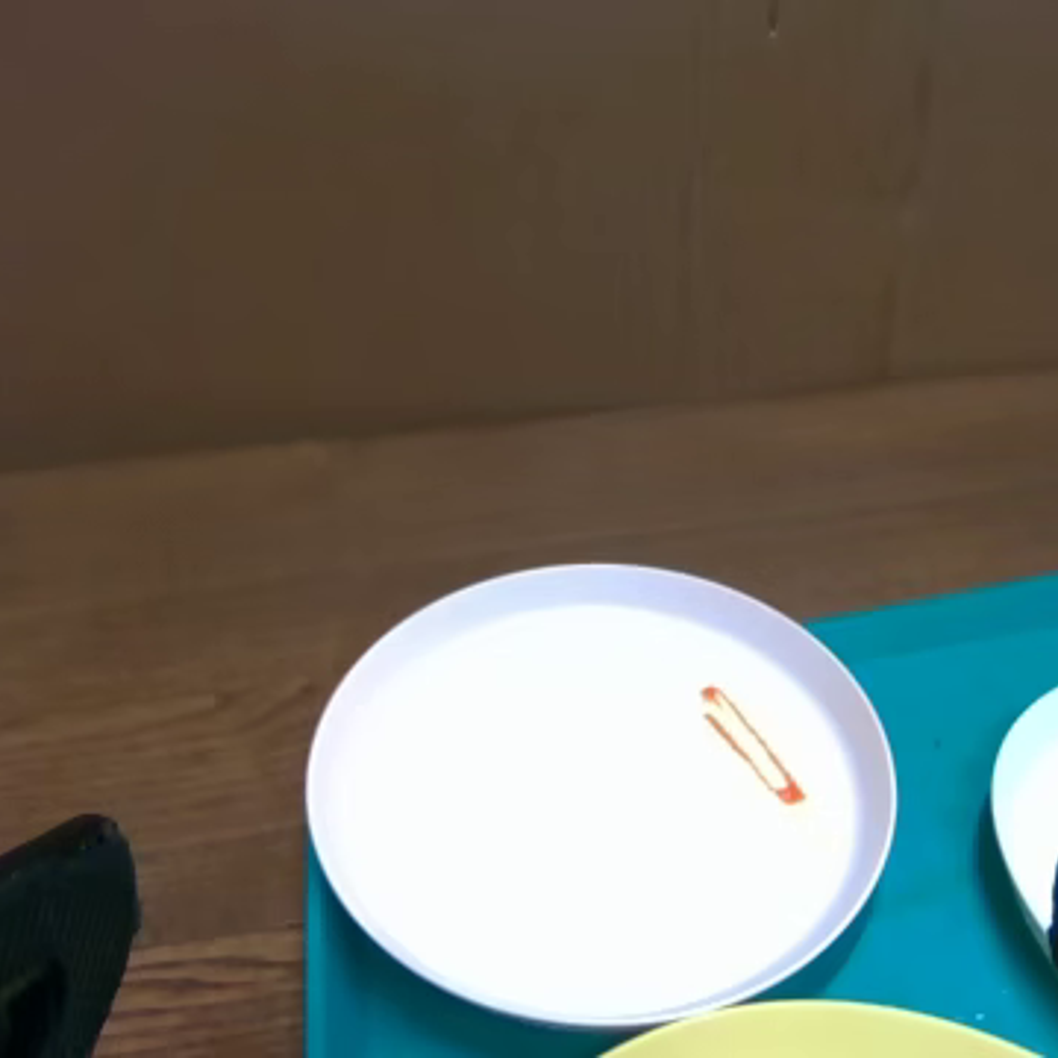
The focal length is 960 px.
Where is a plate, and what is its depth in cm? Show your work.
Pixel: (601, 794)
Edge pixels: (307, 796), (894, 796)
Size in pixels = 894 − 307 = 587 px
Physical size ≈ 18.1 cm
Distance from the camera = focal length × physical size / size in pixels = 960 × 18.1 / 587 = 29.6 cm
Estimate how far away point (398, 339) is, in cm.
59.3
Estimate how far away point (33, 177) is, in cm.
51.5
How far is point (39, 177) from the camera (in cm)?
51.5
